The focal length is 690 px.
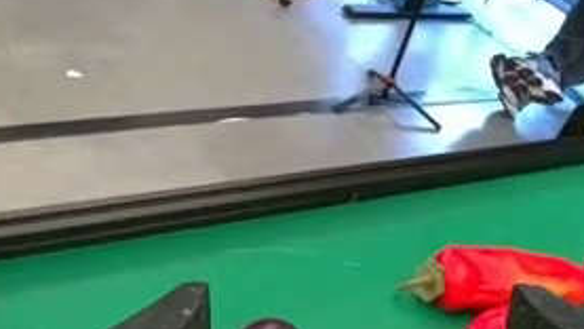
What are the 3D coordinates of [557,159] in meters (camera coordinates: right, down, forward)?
(0.225, -0.004, 0.583)

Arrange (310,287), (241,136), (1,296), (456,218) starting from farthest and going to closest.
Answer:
(241,136)
(456,218)
(310,287)
(1,296)

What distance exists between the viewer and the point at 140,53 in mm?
2109

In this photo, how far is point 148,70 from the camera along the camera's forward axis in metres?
2.039

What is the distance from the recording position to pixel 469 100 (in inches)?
94.10

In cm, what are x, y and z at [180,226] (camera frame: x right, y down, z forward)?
(-6.7, 3.8, 40.8)

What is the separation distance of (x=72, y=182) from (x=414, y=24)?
1570mm

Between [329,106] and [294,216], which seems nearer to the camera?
[294,216]

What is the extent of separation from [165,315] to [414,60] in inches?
99.30

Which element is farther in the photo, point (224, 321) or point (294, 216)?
point (294, 216)

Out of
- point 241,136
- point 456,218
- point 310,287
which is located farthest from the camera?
point 241,136

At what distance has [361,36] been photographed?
2576 millimetres

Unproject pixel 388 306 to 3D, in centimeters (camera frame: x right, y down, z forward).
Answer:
(5.7, 8.4, 39.9)

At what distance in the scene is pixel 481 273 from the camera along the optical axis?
0.400 m

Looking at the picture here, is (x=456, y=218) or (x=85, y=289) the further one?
(x=456, y=218)

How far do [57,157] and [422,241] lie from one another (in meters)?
1.348

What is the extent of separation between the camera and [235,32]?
2366mm

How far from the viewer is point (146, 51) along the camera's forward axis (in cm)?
212.7

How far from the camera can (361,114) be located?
6.970 ft

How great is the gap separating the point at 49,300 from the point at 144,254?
2.42 inches

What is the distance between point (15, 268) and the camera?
1.164 ft

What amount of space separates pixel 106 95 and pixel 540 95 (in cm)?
137.8

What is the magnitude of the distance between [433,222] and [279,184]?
113 millimetres
